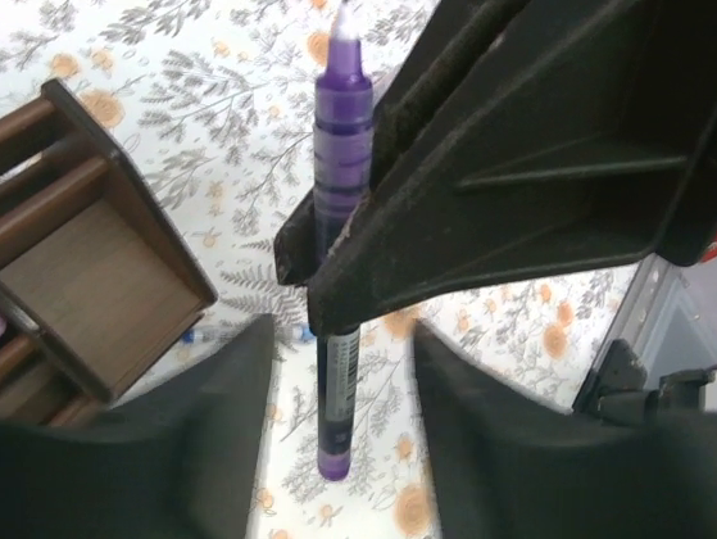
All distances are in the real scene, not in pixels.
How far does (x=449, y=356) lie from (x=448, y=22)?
0.218 ft

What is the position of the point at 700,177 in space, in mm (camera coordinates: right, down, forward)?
(67, -18, 99)

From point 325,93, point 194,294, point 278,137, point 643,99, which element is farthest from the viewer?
point 278,137

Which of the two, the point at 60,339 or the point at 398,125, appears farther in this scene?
the point at 60,339

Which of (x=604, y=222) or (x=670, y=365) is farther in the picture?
(x=670, y=365)

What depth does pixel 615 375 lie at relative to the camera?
61.9 cm

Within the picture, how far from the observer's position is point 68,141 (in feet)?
0.78

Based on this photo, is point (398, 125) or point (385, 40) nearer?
point (398, 125)

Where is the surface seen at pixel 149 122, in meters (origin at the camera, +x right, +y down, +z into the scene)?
(-0.161, -0.113, 0.380)

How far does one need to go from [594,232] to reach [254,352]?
0.264ft

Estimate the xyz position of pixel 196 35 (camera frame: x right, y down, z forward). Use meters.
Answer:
(-0.136, -0.197, 0.415)

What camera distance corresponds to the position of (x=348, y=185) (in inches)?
3.36

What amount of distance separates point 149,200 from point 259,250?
0.17m

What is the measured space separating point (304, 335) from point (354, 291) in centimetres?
33.1

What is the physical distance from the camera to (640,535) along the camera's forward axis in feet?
0.13

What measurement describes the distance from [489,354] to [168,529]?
0.49 metres

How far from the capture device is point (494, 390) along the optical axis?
3.58 inches

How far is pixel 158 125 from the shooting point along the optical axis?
38.4cm

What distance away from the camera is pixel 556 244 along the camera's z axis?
0.357 feet

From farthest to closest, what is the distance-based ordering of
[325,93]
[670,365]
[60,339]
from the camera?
[670,365] > [60,339] > [325,93]

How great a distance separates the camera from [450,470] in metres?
0.09

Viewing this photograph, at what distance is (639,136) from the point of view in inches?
3.96

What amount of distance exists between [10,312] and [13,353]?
19 mm
